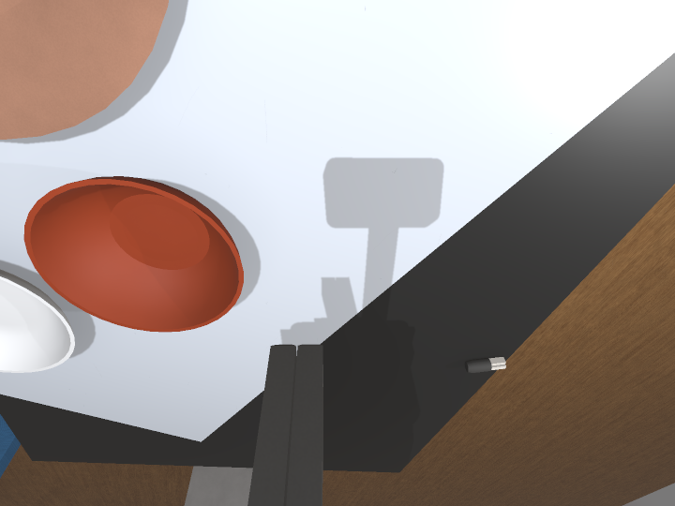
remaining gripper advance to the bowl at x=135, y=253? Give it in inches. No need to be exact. Around 5 in forward.
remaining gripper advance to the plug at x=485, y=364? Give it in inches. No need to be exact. Around 5 in forward.
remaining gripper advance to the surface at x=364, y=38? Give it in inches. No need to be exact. Around 5 in forward.
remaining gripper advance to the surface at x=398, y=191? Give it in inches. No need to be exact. Around 5 in forward.
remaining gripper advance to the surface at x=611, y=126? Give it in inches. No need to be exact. Around 5 in forward.
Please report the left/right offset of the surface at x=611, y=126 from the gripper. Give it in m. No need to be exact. Best guess: 0.19 m to the right.
